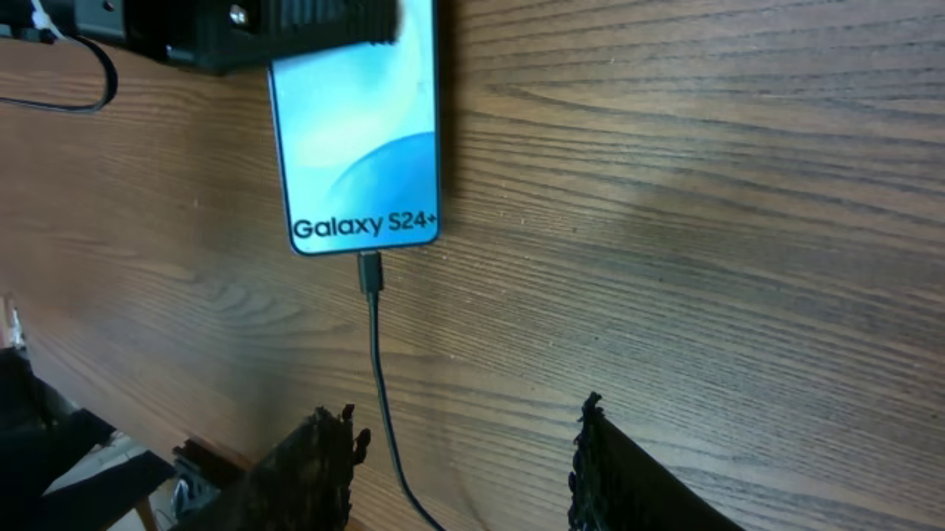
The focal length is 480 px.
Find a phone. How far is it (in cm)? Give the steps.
Position in the image: (356, 98)
Endpoints: (276, 129), (438, 125)
Span in pixels = √((438 − 276)² + (129 − 125)²) = 162 px
True span ≈ 7.3 cm
Distance = focal length × true span ÷ span in pixels = 480 × 7.3 ÷ 162 = 21.6 cm
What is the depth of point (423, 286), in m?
0.303
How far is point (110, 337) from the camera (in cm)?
54.7
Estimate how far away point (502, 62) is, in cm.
24.0
